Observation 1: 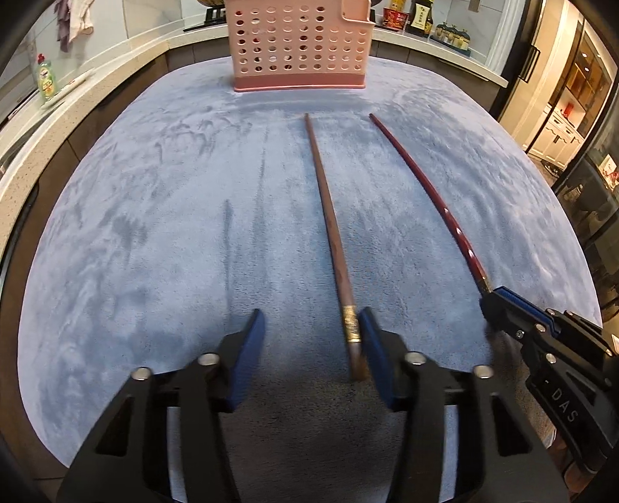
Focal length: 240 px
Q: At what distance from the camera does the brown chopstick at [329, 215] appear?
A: 15.5 centimeters
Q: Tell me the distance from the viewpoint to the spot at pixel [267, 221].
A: 15.2 centimeters
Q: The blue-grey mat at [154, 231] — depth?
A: 14.4 centimeters
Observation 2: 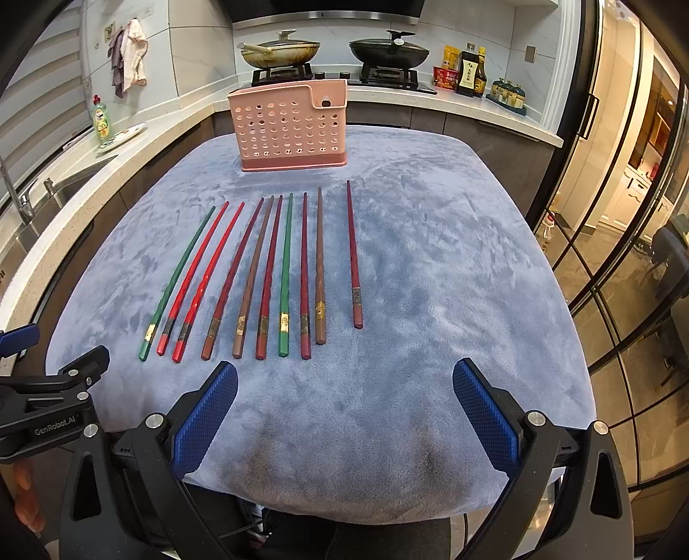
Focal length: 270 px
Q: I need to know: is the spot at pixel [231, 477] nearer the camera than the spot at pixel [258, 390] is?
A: yes
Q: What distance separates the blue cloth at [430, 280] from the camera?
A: 25.4 centimeters
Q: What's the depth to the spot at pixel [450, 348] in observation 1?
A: 11.4 centimeters
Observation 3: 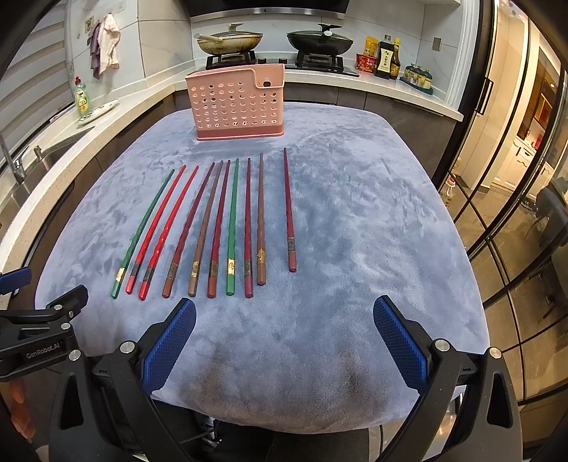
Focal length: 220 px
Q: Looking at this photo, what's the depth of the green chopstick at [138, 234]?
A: 24.8 centimeters
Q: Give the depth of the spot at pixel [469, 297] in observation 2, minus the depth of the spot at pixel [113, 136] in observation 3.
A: -17.1 centimeters
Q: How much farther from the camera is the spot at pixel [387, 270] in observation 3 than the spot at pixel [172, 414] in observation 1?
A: 13.1 centimeters
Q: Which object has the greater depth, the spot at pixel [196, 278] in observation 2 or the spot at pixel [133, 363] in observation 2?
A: the spot at pixel [196, 278] in observation 2
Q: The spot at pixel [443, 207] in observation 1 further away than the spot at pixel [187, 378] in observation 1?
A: yes
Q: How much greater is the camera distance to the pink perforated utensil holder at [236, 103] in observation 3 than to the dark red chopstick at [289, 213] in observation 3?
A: 7.5 centimeters
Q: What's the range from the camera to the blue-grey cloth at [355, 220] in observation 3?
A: 26.2 centimeters
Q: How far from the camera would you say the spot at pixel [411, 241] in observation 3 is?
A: 24.5 centimeters
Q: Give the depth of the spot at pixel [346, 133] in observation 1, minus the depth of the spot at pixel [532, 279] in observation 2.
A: -5.2 centimeters
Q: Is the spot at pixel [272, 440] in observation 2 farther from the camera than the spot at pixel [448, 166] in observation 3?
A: no
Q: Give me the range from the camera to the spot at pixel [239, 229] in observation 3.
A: 25.5 centimeters
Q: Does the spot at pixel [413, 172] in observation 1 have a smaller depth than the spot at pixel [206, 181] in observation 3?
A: yes
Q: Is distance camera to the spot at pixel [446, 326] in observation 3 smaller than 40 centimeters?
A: yes
